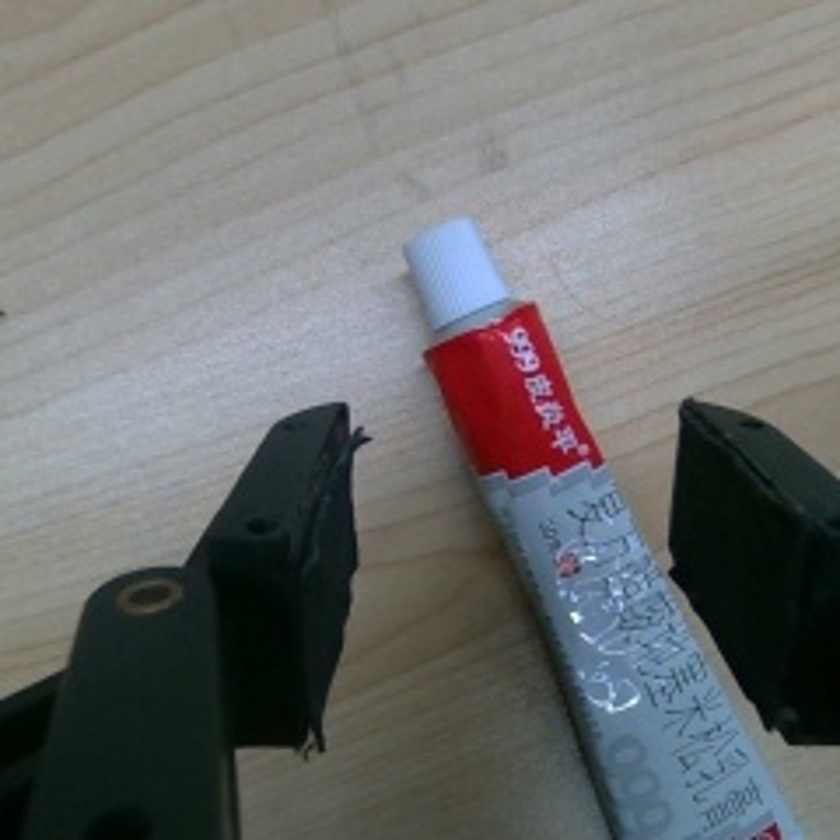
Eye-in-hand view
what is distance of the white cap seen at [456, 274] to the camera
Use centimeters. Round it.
13 cm
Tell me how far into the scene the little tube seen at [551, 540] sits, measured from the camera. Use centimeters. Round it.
13 cm
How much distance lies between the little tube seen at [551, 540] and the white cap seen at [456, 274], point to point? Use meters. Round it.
0.05 m
